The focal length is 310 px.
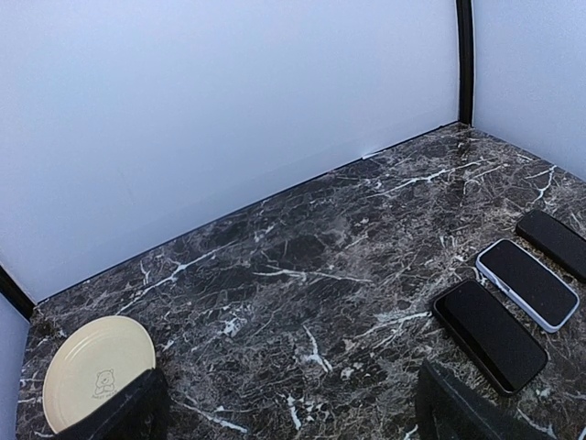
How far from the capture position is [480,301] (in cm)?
31.5

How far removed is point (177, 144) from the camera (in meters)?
0.51

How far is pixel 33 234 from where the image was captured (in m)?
0.46

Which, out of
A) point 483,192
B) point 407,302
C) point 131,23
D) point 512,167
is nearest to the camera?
point 407,302

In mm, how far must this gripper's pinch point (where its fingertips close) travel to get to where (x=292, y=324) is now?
289

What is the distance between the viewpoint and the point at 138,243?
1.869 feet

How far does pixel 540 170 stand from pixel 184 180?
71.0 centimetres

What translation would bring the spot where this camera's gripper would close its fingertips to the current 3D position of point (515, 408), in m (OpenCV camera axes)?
(0.228, 0.133, 0.124)

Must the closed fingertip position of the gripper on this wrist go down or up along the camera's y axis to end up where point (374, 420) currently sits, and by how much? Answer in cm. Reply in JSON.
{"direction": "down", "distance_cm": 14.0}

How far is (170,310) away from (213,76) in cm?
38.0

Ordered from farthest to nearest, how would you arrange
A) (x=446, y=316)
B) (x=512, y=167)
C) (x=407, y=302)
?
1. (x=512, y=167)
2. (x=407, y=302)
3. (x=446, y=316)

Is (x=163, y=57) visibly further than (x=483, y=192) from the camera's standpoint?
No

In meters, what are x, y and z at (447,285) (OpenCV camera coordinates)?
(0.206, 0.082, 0.360)

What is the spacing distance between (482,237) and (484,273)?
7.6cm

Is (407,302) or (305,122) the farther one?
(305,122)

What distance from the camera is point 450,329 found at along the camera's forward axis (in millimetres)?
305

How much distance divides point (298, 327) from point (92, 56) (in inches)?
19.67

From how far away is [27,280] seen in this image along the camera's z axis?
0.50m

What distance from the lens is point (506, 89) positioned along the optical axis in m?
0.60

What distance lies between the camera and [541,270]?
1.032 ft

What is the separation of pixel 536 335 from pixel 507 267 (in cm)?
10.1

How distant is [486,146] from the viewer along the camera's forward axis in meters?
0.60

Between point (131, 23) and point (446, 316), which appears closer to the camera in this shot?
point (446, 316)

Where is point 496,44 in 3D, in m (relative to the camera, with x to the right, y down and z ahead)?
(0.515, -0.431, 0.563)

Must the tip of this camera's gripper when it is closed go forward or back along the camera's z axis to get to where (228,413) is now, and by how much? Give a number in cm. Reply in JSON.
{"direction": "forward", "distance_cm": 19.9}

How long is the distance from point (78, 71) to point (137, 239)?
329mm

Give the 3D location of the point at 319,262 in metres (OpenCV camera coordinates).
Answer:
(0.048, 0.059, 0.446)
